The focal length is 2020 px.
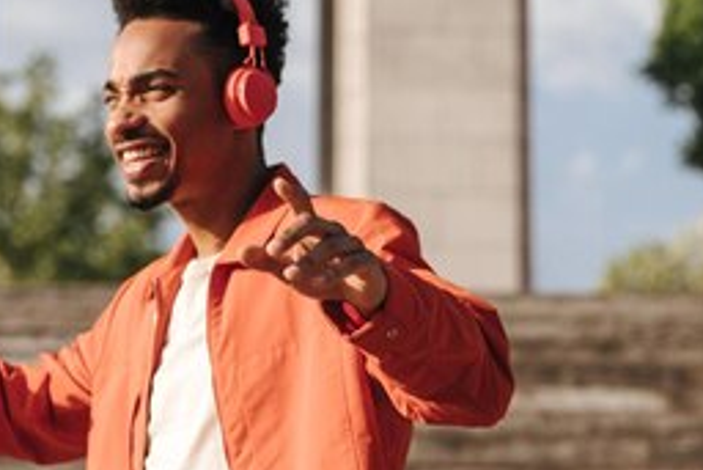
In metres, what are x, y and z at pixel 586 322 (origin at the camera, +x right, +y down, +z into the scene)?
(1.28, 0.48, 11.09)

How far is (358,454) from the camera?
2.67 metres

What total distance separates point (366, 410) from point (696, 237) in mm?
66389

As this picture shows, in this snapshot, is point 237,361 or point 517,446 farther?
point 517,446

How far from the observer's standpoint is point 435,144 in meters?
15.7

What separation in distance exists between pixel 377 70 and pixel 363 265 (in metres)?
13.5

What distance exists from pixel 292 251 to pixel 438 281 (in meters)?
0.32

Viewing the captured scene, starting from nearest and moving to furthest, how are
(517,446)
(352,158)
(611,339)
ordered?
(517,446)
(611,339)
(352,158)

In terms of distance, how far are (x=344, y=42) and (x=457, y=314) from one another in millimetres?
13600

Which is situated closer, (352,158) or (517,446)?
(517,446)

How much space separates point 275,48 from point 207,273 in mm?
339

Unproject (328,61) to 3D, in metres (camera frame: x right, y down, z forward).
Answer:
(-0.23, -1.71, 20.03)

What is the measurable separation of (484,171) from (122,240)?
33941 millimetres

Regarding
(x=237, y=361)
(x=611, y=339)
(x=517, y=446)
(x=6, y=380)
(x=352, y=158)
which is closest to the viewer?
(x=237, y=361)

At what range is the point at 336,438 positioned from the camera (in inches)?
106

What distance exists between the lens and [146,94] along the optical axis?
2.77 metres

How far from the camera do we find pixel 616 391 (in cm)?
971

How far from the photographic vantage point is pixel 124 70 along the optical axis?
9.10ft

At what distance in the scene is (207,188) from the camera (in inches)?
111

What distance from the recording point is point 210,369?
2.81 meters

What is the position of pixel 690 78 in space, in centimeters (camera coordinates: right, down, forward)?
(513, -236, 3079)

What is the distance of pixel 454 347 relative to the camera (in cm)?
250

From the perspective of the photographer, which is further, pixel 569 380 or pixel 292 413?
pixel 569 380
